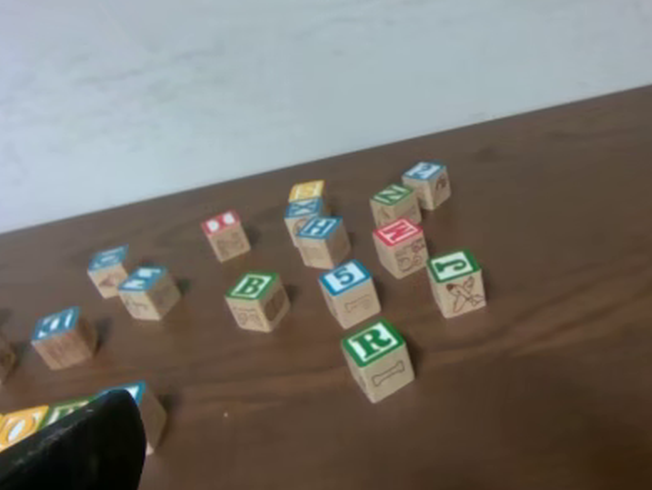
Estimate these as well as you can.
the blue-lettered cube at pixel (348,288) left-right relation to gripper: left
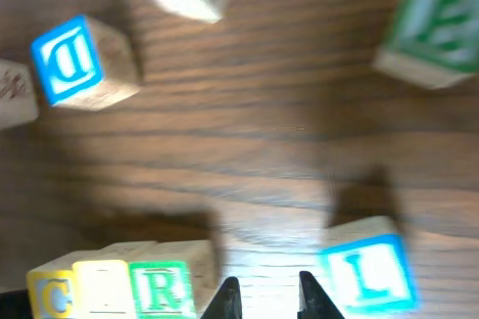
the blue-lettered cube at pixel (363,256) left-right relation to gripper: right
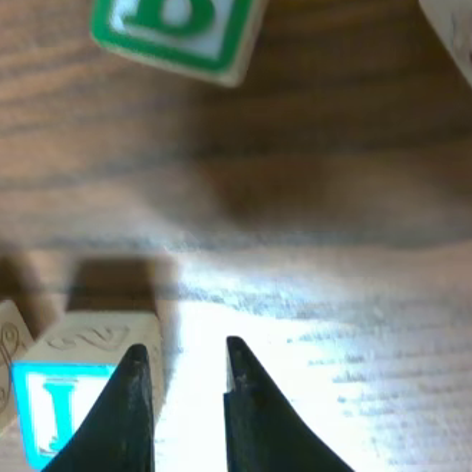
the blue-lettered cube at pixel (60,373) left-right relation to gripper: left
